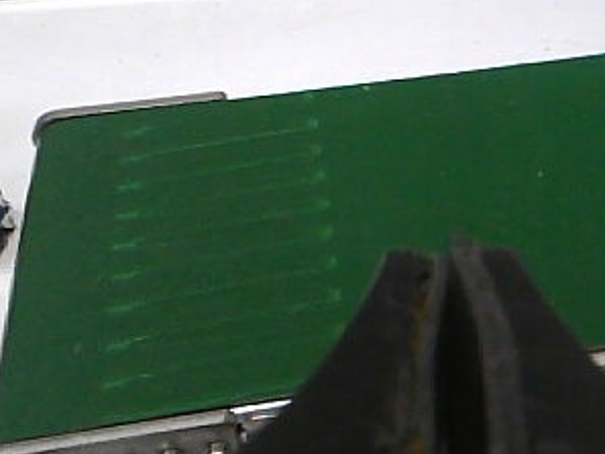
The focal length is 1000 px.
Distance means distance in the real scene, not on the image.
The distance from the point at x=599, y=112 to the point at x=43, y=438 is 0.24m.
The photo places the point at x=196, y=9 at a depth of 0.59m.
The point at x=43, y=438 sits 0.34m from the camera.
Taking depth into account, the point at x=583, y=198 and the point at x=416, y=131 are 0.08m apart.
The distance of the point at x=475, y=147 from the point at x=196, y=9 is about 0.25m.
